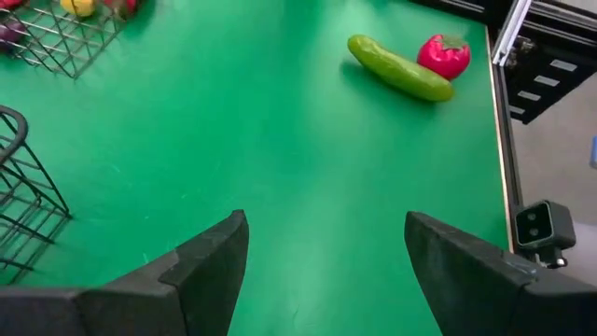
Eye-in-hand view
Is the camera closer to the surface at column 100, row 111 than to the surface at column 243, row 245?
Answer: No
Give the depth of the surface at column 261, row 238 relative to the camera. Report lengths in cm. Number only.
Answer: 29.9
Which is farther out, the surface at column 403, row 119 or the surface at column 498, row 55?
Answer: surface at column 498, row 55
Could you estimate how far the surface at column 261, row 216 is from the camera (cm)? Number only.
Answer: 31.1
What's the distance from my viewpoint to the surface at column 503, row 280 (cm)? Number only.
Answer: 6.1
